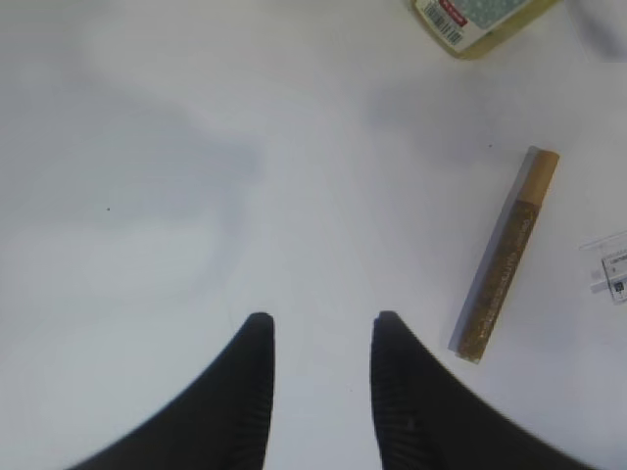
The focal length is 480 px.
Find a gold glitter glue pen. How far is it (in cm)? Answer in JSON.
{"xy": [507, 242], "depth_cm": 28.0}
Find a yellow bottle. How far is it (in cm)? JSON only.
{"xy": [468, 28], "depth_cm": 24.6}
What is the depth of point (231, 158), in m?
0.28
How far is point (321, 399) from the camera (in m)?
0.28
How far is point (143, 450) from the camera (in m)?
0.07
